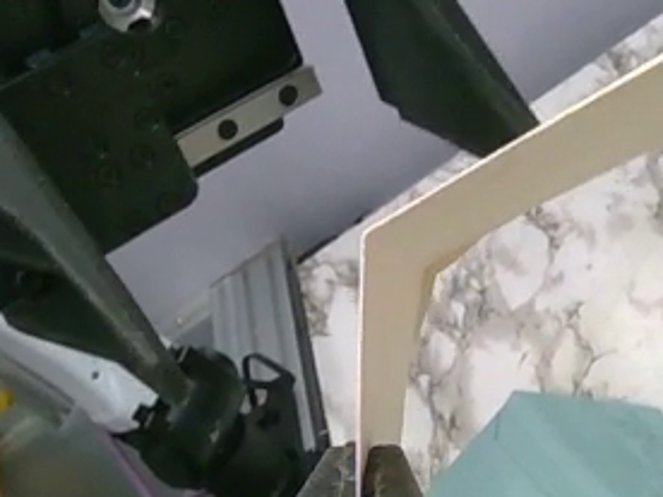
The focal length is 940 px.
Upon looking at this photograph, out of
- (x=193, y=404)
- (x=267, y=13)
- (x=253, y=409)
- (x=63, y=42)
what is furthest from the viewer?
(x=253, y=409)

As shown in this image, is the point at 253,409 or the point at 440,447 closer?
the point at 440,447

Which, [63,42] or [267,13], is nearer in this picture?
[63,42]

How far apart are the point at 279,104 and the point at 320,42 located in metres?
0.596

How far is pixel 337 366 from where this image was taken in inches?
30.94

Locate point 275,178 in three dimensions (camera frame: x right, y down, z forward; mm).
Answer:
(-52, -65, 923)

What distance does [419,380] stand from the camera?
71.0 cm

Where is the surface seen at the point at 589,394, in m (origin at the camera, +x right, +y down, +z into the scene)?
(0.170, 0.096, 0.601)

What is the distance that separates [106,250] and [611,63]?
656 mm

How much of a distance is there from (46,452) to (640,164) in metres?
0.646

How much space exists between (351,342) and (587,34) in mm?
359

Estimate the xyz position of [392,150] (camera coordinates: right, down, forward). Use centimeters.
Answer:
(6.0, -9.3, 91.2)

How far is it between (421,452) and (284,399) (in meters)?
0.158

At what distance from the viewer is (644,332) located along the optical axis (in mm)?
605

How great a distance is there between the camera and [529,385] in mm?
639

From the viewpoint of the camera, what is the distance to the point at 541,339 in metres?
0.659

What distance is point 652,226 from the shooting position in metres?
0.662

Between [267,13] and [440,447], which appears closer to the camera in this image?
[267,13]

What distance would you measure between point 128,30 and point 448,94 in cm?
8.5

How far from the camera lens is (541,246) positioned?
0.720m

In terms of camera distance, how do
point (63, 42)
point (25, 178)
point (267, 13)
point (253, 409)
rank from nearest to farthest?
point (25, 178) → point (63, 42) → point (267, 13) → point (253, 409)

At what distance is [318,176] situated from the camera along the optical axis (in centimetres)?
92.5

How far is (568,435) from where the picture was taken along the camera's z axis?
59.2cm
